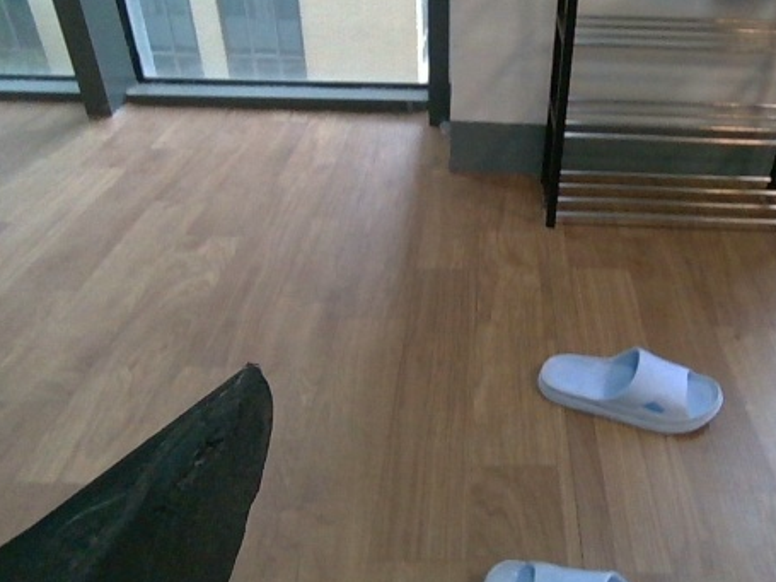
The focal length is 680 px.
Splitting the image down the middle and listing items per half, on which half's list, right or left, does the white slipper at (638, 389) appear?
right

Suppose the white slipper gets bumped leftward in the photo. Does that move it toward the centre?
yes

A vertical line starts at the photo's centre and slides sideways. To reach a side edge without ever crossing the shoe rack at (592, 193), which way should it slide, right or left?
left

